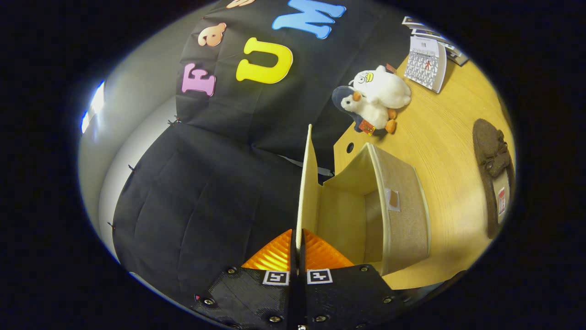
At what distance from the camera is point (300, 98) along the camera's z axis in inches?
28.27

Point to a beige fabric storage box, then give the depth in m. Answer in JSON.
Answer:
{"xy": [403, 206], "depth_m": 0.191}

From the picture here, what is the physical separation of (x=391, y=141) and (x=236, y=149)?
0.891 meters

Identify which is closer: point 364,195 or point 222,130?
point 364,195

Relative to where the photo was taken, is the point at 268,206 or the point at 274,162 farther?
the point at 274,162

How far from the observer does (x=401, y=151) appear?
1.180 ft

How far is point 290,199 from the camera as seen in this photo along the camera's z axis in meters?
0.903

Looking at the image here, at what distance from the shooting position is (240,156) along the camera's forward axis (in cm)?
92.7

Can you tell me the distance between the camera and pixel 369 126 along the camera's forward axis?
16.12 inches

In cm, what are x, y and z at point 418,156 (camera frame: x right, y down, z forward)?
(31.3, -4.1, 29.2)

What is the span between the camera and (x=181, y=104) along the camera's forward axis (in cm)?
77.9

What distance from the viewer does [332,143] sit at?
3.018ft

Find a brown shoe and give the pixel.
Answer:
(492, 169)

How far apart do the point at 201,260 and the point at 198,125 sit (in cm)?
104.6

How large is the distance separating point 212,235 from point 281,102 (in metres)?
0.897

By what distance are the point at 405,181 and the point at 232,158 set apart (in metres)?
0.916

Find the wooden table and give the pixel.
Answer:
[439,133]

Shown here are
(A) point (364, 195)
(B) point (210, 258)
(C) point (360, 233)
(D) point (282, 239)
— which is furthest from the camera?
(B) point (210, 258)

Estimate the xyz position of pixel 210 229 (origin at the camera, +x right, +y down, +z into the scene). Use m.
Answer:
(-0.446, 0.350, 0.630)

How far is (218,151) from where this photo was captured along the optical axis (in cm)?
88.1

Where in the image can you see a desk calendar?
[428,64]
